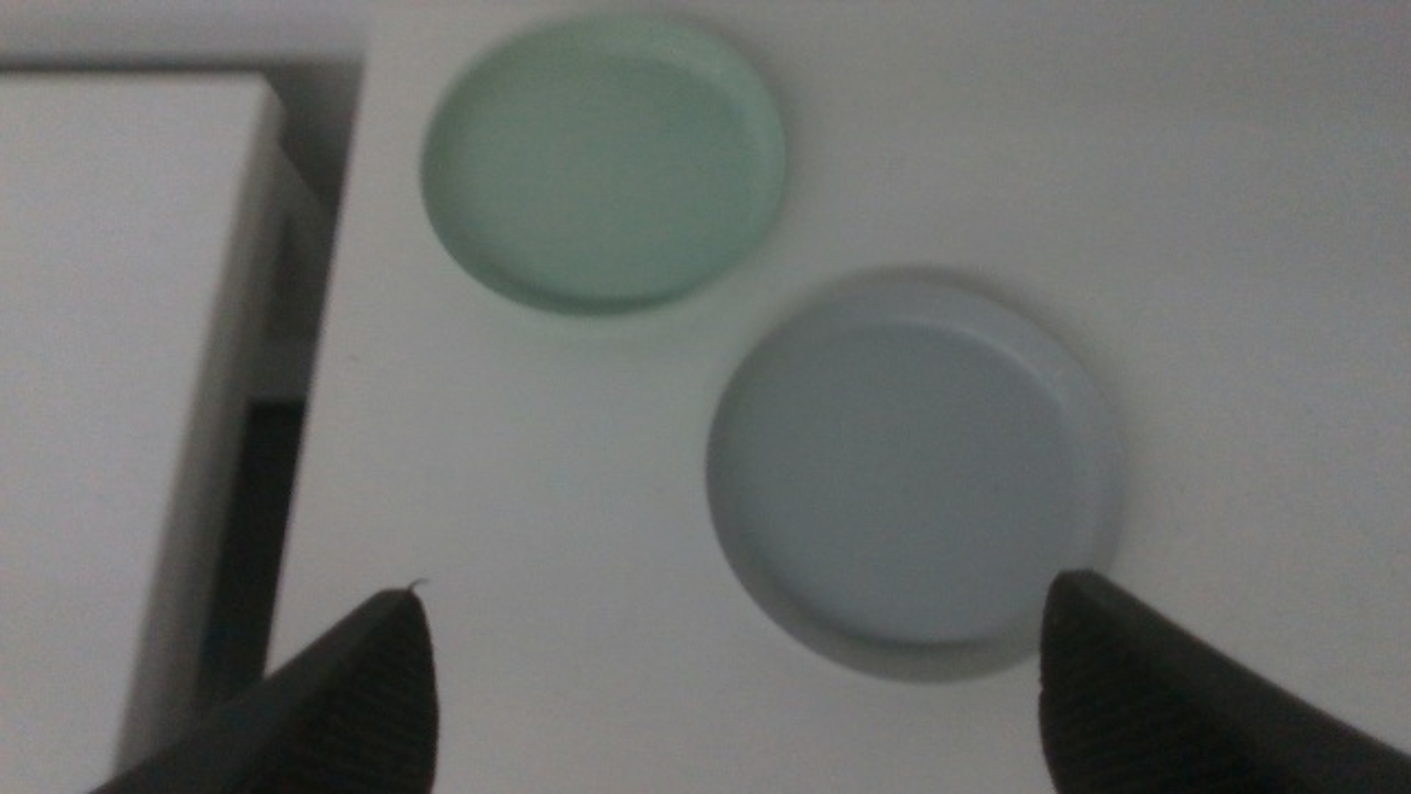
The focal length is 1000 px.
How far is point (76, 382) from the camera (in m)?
0.483
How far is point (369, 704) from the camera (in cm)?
9.8
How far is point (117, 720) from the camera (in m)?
0.423
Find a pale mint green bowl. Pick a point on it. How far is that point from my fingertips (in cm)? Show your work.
Where the fingertips would meet: at (747, 642), depth ≈ 11.9 cm
Pale mint green bowl: at (605, 146), depth ≈ 52.7 cm
Ahead = object depth - fingertip depth = 52.7 - 11.9 = 40.8 cm
Right of the fingertips ≈ -6.2 cm
Down from the fingertips ≈ -16.4 cm
Total distance = sqrt(ahead^2 + right^2 + down^2) = sqrt(40.8^2 + (-6.2)^2 + (-16.4)^2) = 44.4 cm
